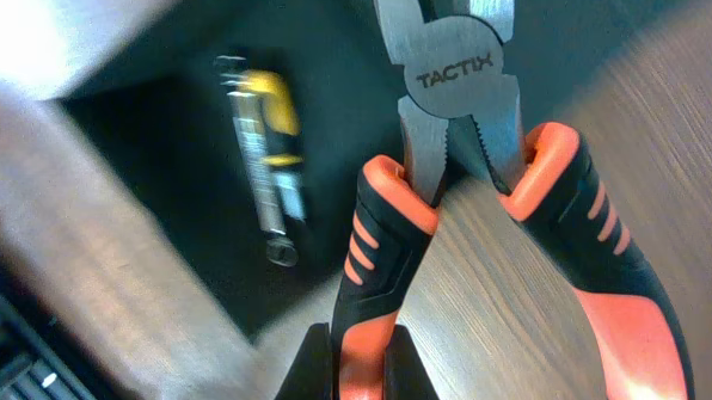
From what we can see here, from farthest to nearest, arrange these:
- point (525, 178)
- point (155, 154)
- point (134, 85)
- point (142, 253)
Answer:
point (142, 253)
point (155, 154)
point (134, 85)
point (525, 178)

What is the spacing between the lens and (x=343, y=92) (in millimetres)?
306

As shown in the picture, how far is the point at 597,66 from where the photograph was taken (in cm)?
28.8

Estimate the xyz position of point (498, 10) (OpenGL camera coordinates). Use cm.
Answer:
(2.6, 3.4, -6.9)

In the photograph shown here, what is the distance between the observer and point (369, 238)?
0.248 ft

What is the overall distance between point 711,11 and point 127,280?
1.687 feet

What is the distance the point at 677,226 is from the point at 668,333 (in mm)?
309

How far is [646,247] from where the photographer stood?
31.2 cm

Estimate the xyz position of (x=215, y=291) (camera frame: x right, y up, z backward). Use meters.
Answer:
(-0.121, -0.079, -0.334)

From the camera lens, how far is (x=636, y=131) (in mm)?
301

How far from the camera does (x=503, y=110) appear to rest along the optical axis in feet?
0.23

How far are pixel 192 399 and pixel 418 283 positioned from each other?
0.23 m

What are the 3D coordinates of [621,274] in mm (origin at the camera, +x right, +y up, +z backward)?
(50, -14, -72)

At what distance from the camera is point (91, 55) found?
31.2 cm

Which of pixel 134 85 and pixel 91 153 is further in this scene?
pixel 91 153

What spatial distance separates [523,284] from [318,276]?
0.564 ft

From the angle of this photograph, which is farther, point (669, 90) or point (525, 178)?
point (669, 90)

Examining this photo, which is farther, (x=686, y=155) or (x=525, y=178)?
(x=686, y=155)

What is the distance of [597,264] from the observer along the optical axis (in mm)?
72

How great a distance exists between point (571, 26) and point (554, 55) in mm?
23

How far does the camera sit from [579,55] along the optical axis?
0.934 feet

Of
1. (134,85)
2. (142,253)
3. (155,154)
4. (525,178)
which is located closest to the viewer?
(525,178)

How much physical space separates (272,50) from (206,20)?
52mm
